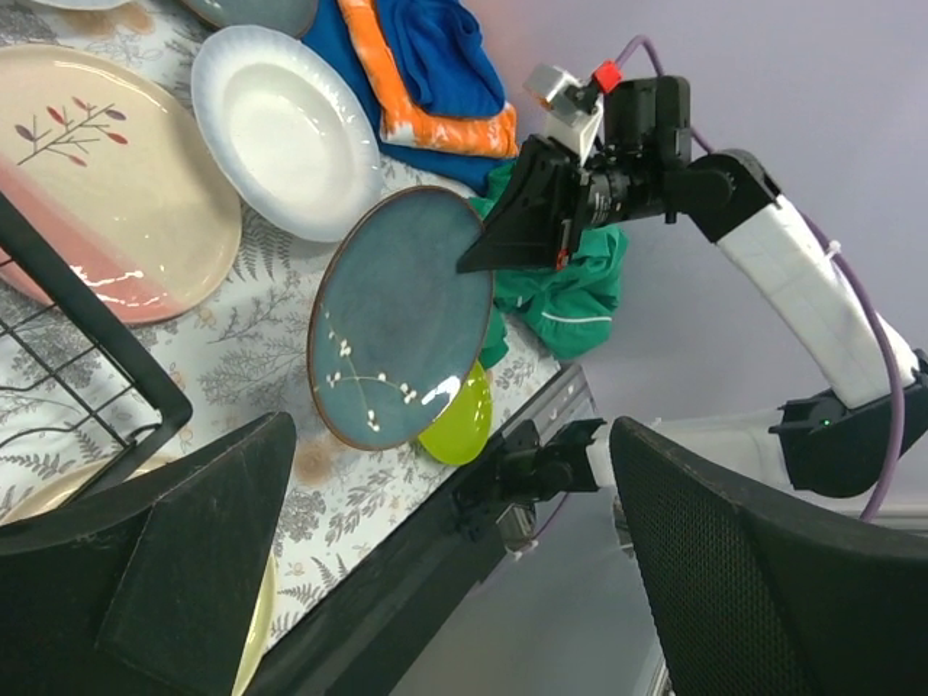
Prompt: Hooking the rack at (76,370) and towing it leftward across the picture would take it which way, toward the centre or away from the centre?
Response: away from the centre

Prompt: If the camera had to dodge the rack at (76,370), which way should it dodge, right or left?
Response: right

